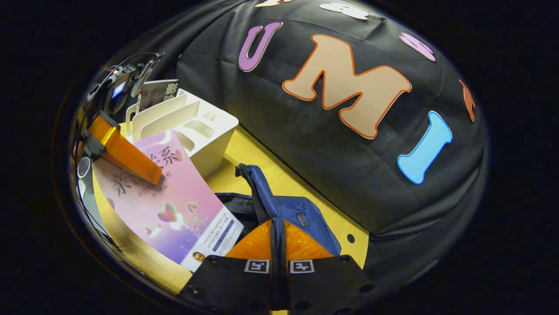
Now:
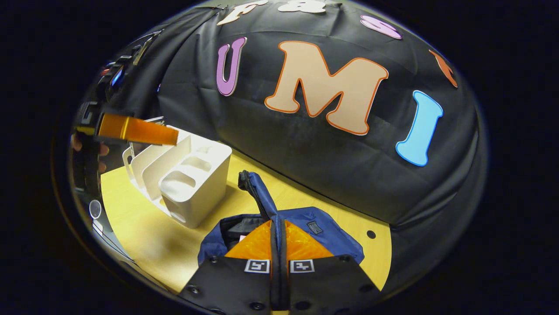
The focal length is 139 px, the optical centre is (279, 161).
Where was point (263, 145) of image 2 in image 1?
[268, 127]
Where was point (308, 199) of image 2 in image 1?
[300, 189]
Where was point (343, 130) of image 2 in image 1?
[352, 129]
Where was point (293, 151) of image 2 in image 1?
[297, 138]
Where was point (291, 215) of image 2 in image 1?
[281, 203]
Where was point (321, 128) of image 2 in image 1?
[331, 122]
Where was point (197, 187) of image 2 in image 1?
[194, 151]
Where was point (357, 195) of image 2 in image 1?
[347, 196]
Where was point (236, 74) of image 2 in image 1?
[261, 53]
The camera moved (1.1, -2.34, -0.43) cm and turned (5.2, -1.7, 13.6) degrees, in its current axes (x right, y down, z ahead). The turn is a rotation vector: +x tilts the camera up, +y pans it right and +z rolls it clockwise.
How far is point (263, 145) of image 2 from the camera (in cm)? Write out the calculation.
Match in image 1: (268, 127)
Lens distortion: small
With the camera's turn undone = (268, 127) rotated by (-5.2, 1.7, -13.6) degrees = (266, 143)
Shift in x = 266 - 263 = 3 px, too small to triangulate
Depth by eye ~ 60.2 cm
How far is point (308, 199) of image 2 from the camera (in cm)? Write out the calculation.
Match in image 1: (300, 189)
Lens distortion: too large to triangulate
Depth by eye ~ 58.0 cm
